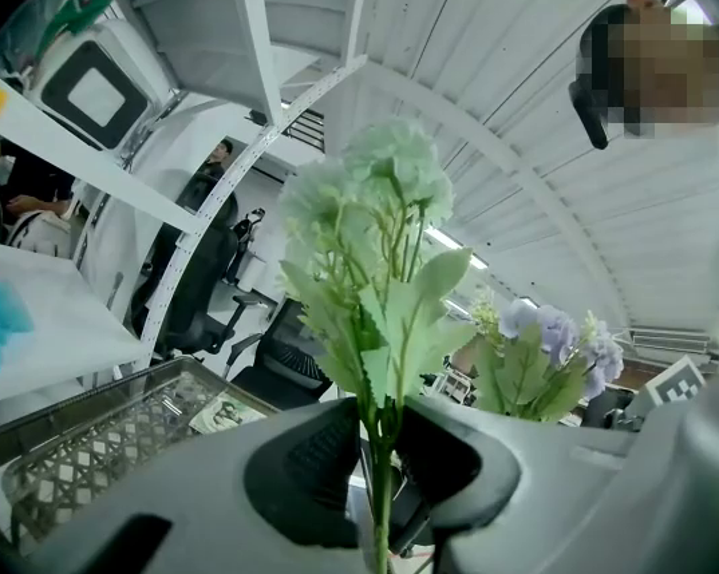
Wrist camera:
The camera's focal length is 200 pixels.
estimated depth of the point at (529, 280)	278.1 centimeters
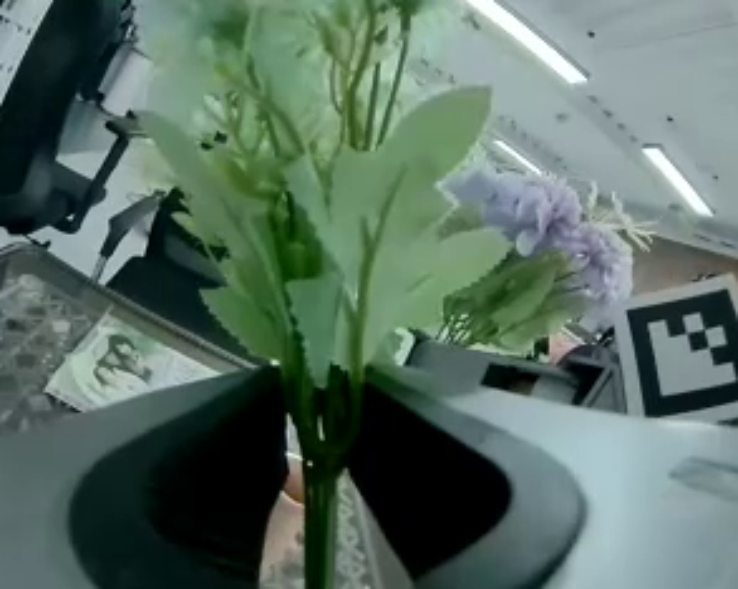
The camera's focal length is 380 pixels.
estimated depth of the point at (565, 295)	25.1 centimeters
